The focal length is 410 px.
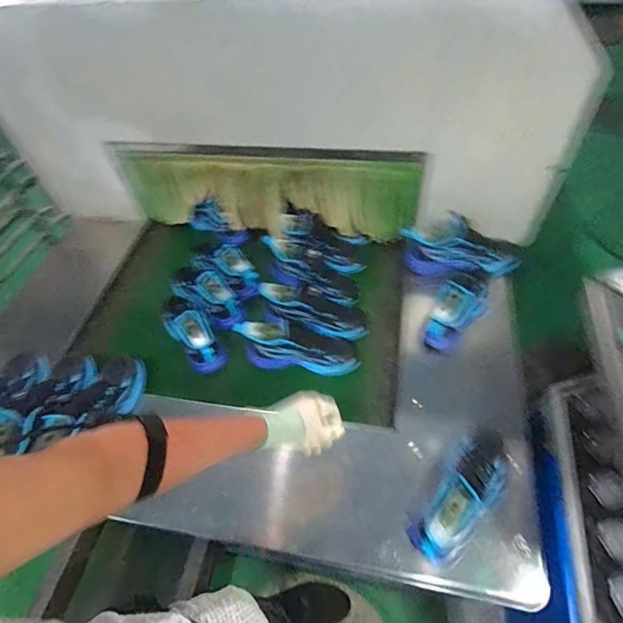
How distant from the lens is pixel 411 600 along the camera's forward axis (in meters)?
1.208

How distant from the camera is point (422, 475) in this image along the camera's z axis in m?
0.761

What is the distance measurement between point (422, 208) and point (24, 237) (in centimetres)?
131.0

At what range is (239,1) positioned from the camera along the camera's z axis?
79.3cm

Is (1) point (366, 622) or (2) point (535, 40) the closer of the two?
(2) point (535, 40)

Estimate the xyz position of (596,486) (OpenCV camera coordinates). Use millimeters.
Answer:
(518, 319, 742)

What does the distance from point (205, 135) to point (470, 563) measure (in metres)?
1.147

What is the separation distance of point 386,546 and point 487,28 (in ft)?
3.136

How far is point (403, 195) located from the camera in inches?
41.33

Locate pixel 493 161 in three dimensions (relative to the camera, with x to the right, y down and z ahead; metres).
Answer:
(0.421, -0.347, 0.942)

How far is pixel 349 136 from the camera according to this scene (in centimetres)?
110.9

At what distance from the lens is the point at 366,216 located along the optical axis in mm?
1108

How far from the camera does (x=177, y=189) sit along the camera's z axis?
1.177 m

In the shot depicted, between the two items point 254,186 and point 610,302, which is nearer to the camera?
point 610,302

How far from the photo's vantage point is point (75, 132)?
110.4cm

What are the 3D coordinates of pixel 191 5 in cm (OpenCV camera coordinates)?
(-23.5, -60.0, 79.9)

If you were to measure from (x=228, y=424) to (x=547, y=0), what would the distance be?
2.870ft

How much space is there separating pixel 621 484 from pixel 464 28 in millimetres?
879

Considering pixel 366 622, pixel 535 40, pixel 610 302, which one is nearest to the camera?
pixel 610 302

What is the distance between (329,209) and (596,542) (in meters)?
0.902

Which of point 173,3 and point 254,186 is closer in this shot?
point 173,3

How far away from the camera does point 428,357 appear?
2.946ft

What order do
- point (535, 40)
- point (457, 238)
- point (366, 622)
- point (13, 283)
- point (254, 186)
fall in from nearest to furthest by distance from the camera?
point (535, 40)
point (457, 238)
point (254, 186)
point (366, 622)
point (13, 283)
